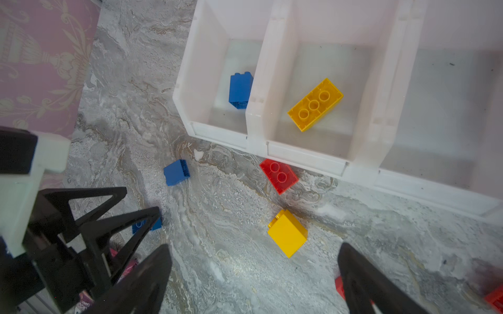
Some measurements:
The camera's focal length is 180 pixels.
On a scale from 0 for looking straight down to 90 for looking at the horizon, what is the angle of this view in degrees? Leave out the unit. 20
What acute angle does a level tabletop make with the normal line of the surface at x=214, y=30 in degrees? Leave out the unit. 2
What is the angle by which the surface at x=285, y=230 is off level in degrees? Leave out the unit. 1
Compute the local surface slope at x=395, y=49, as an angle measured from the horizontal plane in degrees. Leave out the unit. 3
